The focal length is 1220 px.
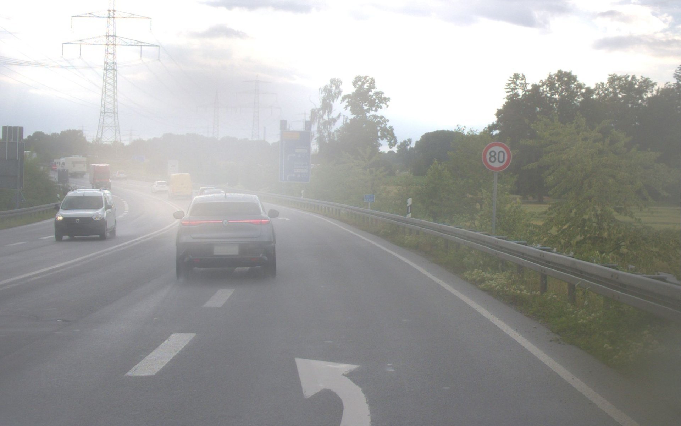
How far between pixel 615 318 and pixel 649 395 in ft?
13.0

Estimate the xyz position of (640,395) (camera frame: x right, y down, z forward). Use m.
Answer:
(2.23, 1.37, 8.97)

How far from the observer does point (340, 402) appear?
346 inches

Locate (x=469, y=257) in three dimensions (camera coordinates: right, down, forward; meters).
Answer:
(2.69, 1.00, 24.99)

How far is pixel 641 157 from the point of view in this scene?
4512 cm

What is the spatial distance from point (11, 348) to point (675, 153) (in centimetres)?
3644

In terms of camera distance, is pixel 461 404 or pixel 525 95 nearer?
pixel 461 404

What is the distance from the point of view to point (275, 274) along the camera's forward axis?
66.3 feet

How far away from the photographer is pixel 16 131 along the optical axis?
72.7m

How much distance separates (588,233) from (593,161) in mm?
3293

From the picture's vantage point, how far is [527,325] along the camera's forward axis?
1382 cm

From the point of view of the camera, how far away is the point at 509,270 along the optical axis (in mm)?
21462

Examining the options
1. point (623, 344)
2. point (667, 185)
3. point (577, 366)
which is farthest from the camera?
point (667, 185)

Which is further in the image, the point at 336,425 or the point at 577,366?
the point at 577,366

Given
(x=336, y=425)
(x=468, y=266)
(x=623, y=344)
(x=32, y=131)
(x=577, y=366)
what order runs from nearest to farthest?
1. (x=336, y=425)
2. (x=577, y=366)
3. (x=623, y=344)
4. (x=468, y=266)
5. (x=32, y=131)

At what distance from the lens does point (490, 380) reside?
977cm

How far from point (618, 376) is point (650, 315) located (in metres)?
2.26

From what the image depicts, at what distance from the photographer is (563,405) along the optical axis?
28.2 ft

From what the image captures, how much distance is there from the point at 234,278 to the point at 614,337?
1015cm

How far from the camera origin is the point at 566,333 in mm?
12651

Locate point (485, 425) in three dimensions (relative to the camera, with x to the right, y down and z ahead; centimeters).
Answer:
(96, 139, 787)

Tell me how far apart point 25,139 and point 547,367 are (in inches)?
2593
